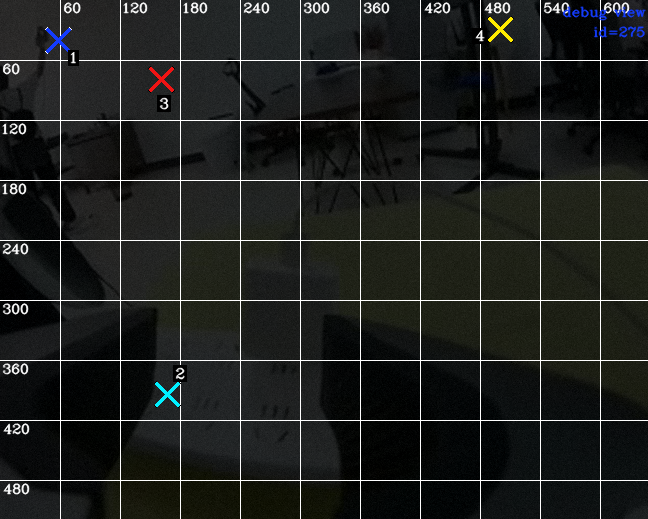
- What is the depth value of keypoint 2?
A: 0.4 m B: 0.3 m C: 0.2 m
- C
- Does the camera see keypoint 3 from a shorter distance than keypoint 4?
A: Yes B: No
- B
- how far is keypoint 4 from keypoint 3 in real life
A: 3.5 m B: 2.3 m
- A
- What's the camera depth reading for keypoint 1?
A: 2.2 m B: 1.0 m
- A
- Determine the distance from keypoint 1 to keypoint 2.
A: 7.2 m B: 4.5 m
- B
